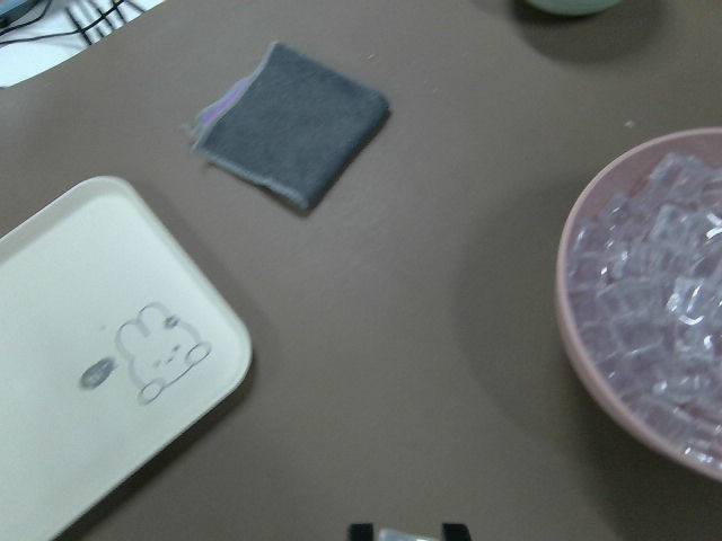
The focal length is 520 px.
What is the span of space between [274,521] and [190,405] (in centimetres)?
9.7

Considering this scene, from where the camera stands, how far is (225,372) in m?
0.37

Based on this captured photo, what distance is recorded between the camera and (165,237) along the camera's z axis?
0.41 meters

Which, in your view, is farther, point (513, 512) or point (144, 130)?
point (144, 130)

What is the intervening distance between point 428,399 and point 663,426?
0.454 feet

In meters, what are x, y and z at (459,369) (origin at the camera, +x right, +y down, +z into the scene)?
(0.066, 0.069, 0.356)

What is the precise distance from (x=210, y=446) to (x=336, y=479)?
0.291ft

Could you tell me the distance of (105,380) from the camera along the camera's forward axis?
375 mm

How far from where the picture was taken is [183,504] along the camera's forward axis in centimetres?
34.1

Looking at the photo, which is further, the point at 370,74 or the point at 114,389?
the point at 370,74

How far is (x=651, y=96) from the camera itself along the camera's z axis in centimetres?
42.1

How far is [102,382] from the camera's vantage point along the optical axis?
0.38 metres

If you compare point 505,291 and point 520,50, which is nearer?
point 505,291

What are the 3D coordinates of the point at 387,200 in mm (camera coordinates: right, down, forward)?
(20, -54, 408)

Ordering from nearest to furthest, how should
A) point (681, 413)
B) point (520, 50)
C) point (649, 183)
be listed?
point (681, 413) < point (649, 183) < point (520, 50)

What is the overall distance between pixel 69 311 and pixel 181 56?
24.9cm

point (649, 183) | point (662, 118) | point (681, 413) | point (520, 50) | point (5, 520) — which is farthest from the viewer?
point (520, 50)

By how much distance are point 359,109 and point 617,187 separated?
0.691ft

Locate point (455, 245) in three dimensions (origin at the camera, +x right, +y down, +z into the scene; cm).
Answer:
(6.9, -1.8, 39.0)

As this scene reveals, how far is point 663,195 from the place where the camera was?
12.39 inches

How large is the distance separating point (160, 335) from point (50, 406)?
9.1 centimetres

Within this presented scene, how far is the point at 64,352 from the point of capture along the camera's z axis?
15.19 inches

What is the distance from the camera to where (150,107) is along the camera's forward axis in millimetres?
462
